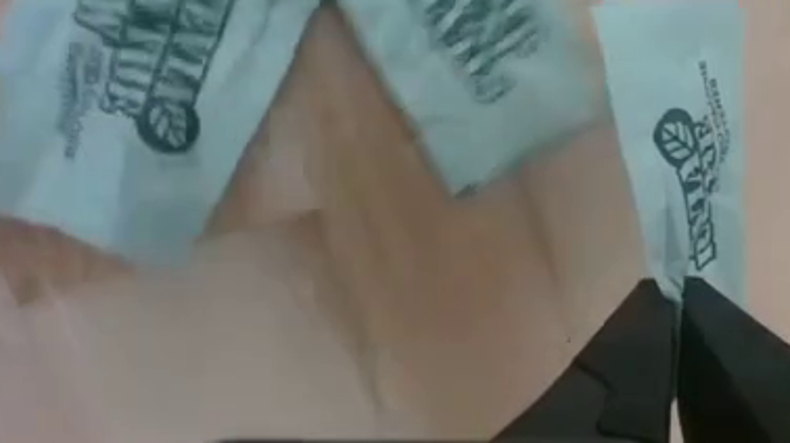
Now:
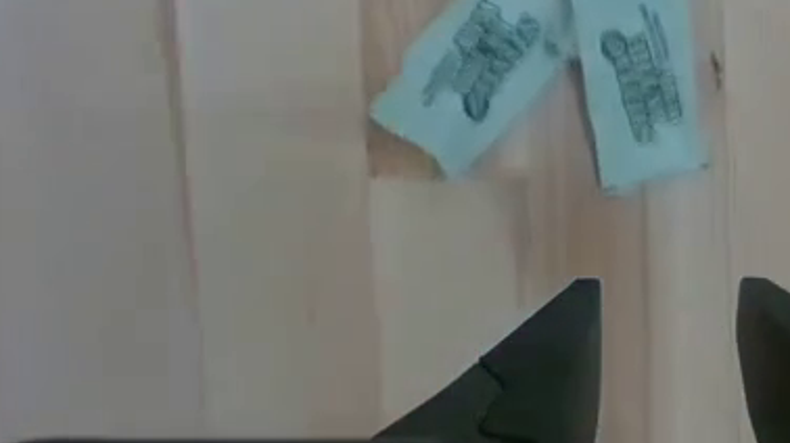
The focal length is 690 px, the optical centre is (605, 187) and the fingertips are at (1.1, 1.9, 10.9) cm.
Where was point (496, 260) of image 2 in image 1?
[312, 351]
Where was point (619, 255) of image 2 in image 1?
[511, 277]
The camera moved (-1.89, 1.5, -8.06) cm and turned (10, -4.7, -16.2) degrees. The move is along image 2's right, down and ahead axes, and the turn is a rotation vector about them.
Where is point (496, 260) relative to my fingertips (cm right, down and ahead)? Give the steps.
Same point in image 1: (312, 351)
Lens distortion: small
Without the rotation = (312, 351) rotated by (-10, 4.7, 16.2) degrees = (313, 391)
Disparity in x = 313 - 496 = -183 px
Pixels from centre = 313 - 605 = -292 px
Depth = (focal length * move right - pixels from centre * move ahead) / disparity = (690 * (-1.89) - (-292) * (-8.06)) / (-183) = (-1304.1 - 2353.52) / (-183) = -3657.62 / (-183) = 20.0 cm
Right of the camera = (x - centre x) * depth / focal length = (496 - 605) * 20.0 / 690 = -3.2 cm
Down from the camera = (y - centre y) * depth / focal length = (260 - 187) * 20.0 / 690 = 2.1 cm
Offset = (right, down, depth) - fingertips = (-3.2, 2.1, 20.0) - (1.1, 1.9, 10.9) = (-4.3, 0.2, 9.1) cm
Between the fingers? no
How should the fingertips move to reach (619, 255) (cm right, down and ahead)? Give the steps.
Same point in image 1: (511, 277)
Lens distortion: small
Without the rotation = (511, 277) rotated by (-10, 4.7, 16.2) degrees = (526, 377)
Disparity in y = 377 - 255 = 122 px
Pixels from centre = 377 - 187 = 190 px
Depth = (focal length * move down - pixels from centre * move ahead) / disparity = (690 * 1.5 - 190 * (-8.06)) / 122 = (1035 - (-1531.4)) / 122 = 2566.4 / 122 = 21.0 cm
Right of the camera = (x - centre x) * depth / focal length = (619 - 605) * 21.0 / 690 = 0.4 cm
Down from the camera = (y - centre y) * depth / focal length = (255 - 187) * 21.0 / 690 = 2.1 cm
Offset = (right, down, depth) - fingertips = (0.4, 2.1, 21.0) - (1.1, 1.9, 10.9) = (-0.7, 0.2, 10.1) cm
Between the fingers? no
